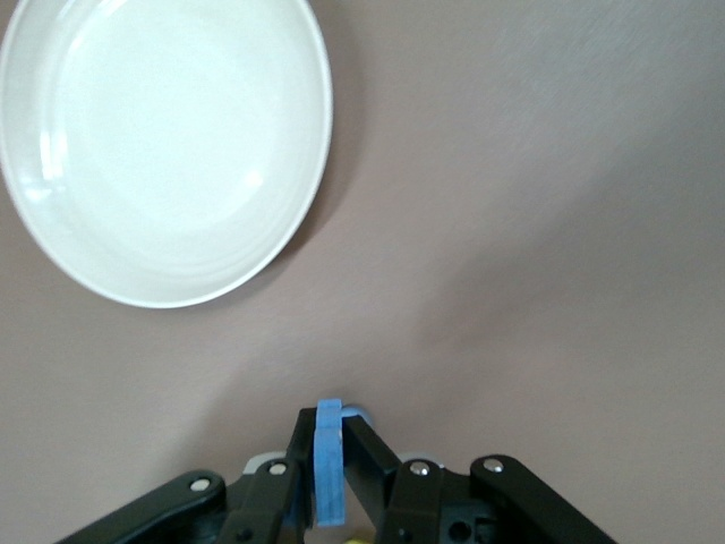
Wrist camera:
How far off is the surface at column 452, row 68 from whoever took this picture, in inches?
~8.4 in.
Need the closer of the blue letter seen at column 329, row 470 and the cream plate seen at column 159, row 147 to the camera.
The blue letter.
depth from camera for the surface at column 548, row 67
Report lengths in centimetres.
~20.5 cm.
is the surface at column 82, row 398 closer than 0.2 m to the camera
Nope.
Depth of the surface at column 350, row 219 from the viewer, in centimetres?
~23.4 cm.
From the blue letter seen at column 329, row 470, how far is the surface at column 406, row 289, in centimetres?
~11.9 cm.
